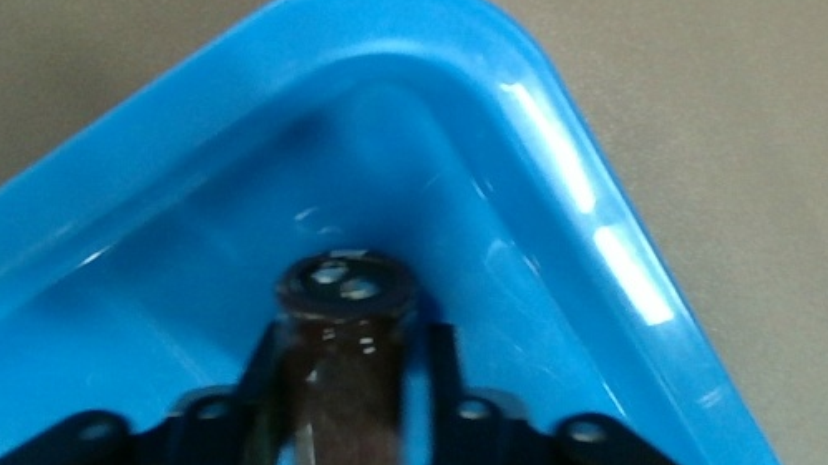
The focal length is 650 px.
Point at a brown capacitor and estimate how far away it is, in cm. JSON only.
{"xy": [347, 303], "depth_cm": 13.1}
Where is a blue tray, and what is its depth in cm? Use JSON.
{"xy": [375, 112], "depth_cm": 14.2}
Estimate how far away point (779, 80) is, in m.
0.148
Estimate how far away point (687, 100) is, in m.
0.148
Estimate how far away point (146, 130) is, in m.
0.108
